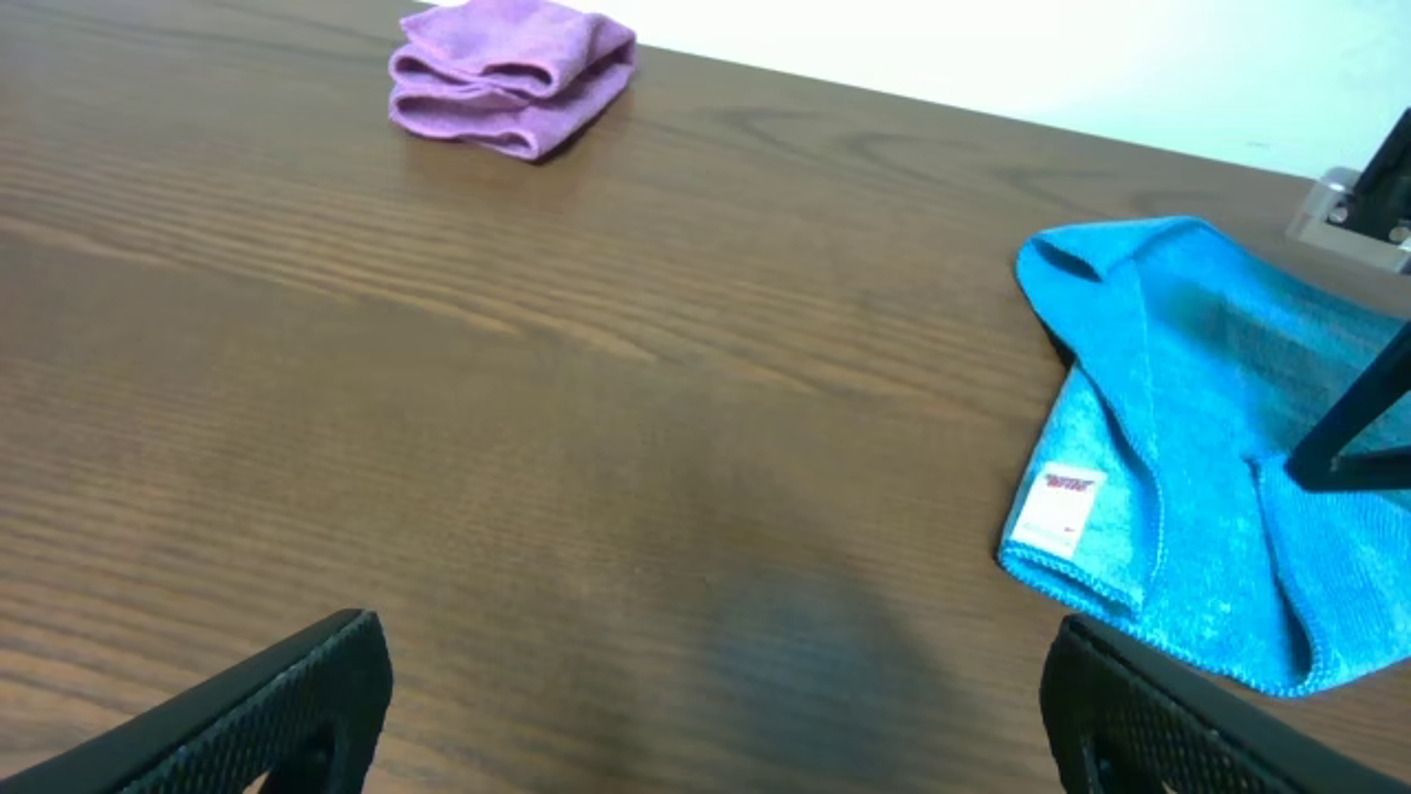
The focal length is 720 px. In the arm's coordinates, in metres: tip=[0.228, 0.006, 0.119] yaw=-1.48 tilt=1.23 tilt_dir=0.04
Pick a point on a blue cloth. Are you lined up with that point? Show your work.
Blue cloth: at (1242, 570)
Where the gripper would land if lowered vertically: below the picture
Offset right in the picture: about 0.231 m
Offset up in the picture: about 0.107 m
Picture right, in the arm's axes = (cos(yaw), sin(yaw)) = (cos(-1.48), sin(-1.48)) = (0.091, -0.996)
Picture up, in the arm's axes = (-sin(yaw), cos(yaw)) = (0.996, 0.091)
Move = offset right * picture right + offset up * picture up = 0.231 * (0.091, -0.996) + 0.107 * (0.996, 0.091) = (0.128, -0.220) m
New position = tip + move = (0.228, 0.006) + (0.128, -0.220) = (0.356, -0.214) m
Length of the move = sqrt(0.128^2 + (-0.220)^2) = 0.255 m
Lined up (within 0.02 m)? 0.255 >= 0.02, so no
